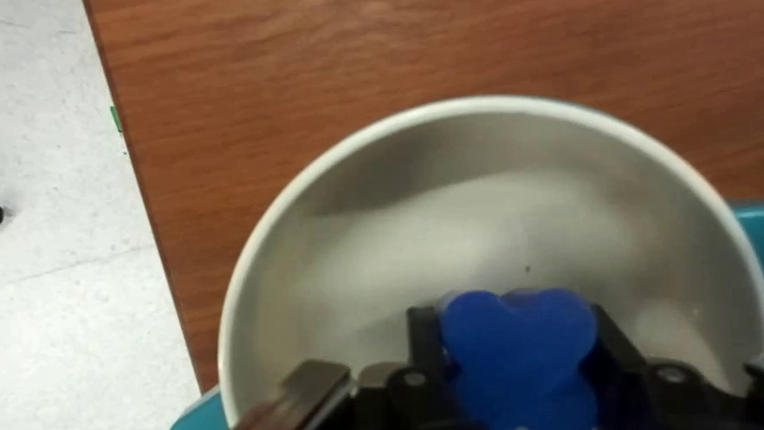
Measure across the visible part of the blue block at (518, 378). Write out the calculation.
True size ≈ 3.3 cm
Endpoints: (518, 292), (519, 429)
Size in pixels = √((519 − 518)² + (429 − 292)²) = 137 px
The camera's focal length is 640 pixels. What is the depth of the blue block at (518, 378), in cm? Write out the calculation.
Distance from the camera = focal length × true size / size in pixels = 640 × 3.3 / 137 = 15.4 cm
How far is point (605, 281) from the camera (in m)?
0.174
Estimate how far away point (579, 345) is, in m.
0.148
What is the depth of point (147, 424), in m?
1.114
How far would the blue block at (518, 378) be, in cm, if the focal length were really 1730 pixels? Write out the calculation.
Distance from the camera = focal length × true size / size in pixels = 1730 × 3.3 / 137 = 41.7 cm
